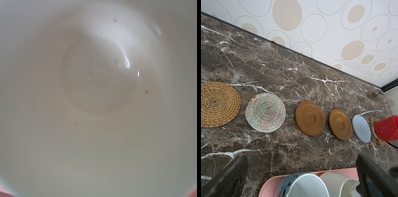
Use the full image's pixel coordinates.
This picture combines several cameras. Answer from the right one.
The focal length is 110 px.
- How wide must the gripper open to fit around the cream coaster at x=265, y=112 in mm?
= 103
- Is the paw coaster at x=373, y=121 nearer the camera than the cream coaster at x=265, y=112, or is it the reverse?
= cream coaster
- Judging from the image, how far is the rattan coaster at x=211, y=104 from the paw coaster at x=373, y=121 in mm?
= 610
